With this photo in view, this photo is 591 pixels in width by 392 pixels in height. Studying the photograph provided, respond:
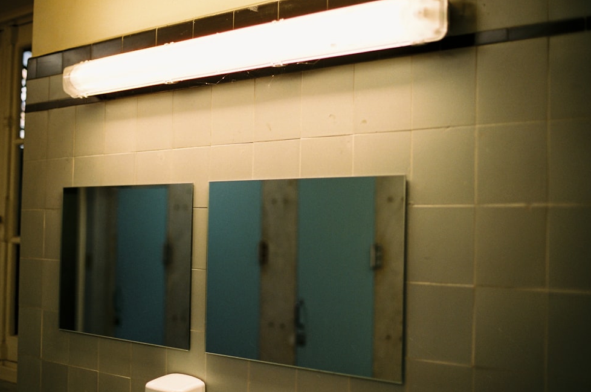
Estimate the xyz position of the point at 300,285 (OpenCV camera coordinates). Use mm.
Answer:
(15, 261, 1305)

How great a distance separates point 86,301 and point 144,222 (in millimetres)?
420

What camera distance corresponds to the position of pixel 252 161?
142cm

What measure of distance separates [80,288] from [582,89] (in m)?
1.76

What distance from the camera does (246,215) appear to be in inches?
55.3

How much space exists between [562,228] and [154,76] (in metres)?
1.25

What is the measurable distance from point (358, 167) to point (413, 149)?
16 cm

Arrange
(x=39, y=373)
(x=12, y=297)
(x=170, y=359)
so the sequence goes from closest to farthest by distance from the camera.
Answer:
1. (x=170, y=359)
2. (x=39, y=373)
3. (x=12, y=297)

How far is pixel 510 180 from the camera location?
1089 millimetres

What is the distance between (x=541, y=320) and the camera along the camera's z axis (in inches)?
41.1

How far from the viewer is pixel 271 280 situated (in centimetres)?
136

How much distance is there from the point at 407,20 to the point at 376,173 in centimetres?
40

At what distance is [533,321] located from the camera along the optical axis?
1.05 m

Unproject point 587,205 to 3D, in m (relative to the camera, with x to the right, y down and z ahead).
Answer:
(0.66, 0.02, 1.02)

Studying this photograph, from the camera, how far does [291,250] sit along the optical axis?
4.35 ft

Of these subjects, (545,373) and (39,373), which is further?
(39,373)

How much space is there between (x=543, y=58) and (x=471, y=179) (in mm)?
328

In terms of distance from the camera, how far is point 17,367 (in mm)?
1897

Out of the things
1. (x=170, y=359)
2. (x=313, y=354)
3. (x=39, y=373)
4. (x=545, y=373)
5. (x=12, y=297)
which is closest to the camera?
(x=545, y=373)

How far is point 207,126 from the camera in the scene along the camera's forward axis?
1512mm

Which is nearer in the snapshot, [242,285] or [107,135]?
[242,285]

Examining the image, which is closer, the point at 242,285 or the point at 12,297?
the point at 242,285

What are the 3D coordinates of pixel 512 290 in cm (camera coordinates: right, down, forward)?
(52, 23, 108)
